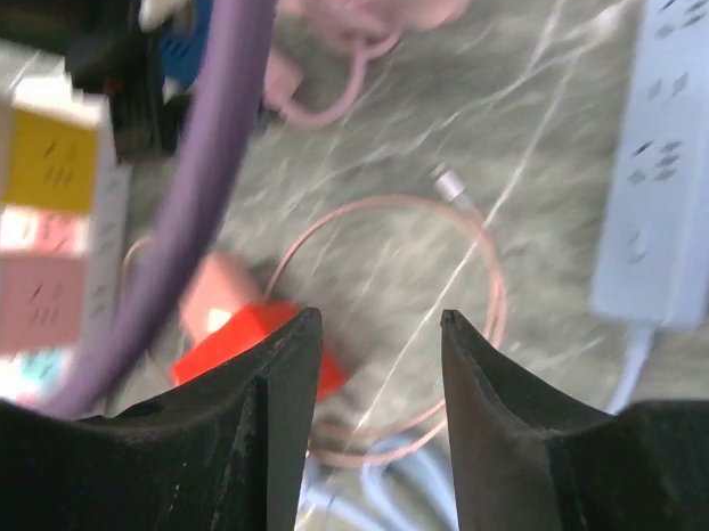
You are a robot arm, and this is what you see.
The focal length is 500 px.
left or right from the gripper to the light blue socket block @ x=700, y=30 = right
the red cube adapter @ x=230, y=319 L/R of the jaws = left
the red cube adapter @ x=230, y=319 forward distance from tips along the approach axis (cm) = 5.5
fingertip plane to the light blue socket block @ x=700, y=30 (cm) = 14.3
